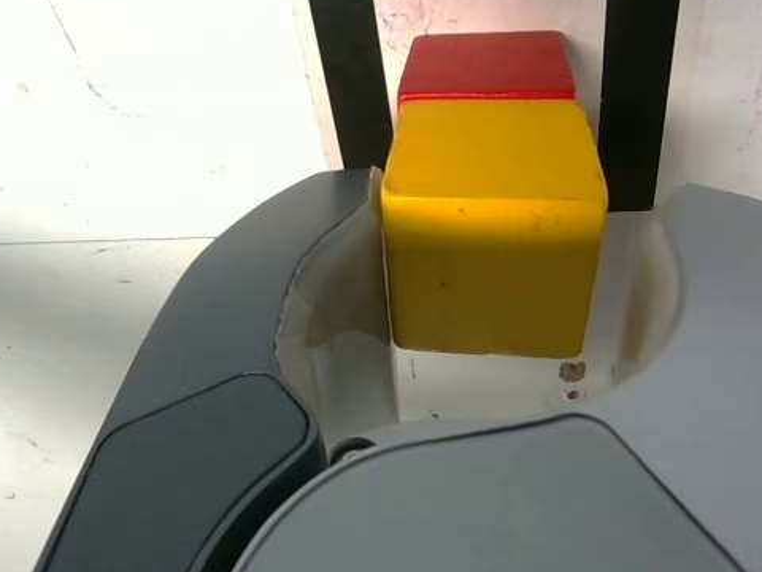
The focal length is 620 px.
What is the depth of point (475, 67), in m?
0.150
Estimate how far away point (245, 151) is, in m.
0.205
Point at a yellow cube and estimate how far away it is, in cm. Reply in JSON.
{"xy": [494, 234], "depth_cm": 10.8}
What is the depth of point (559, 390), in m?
0.254
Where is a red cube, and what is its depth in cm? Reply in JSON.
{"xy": [488, 65], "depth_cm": 15.0}
